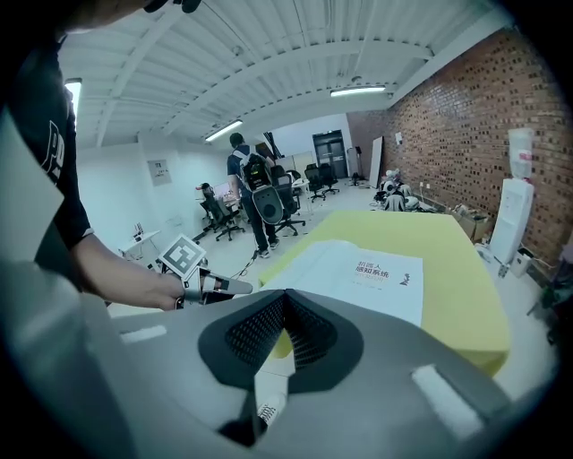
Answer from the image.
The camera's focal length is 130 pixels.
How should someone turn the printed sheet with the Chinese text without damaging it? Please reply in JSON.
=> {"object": "printed sheet", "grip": "pinch lightly near a free edge or corner", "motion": "lift and turn slowly", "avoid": "creasing or tearing the paper"}
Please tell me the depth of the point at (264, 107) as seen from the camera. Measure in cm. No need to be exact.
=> 287 centimeters
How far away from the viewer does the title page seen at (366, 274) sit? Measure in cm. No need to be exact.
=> 27 centimeters
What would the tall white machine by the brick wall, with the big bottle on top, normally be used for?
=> It is normally used for dispensing drinking water.
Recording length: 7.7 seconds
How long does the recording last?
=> 7.7 seconds
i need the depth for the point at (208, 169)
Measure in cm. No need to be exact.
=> 377 centimeters
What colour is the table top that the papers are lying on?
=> Yellow
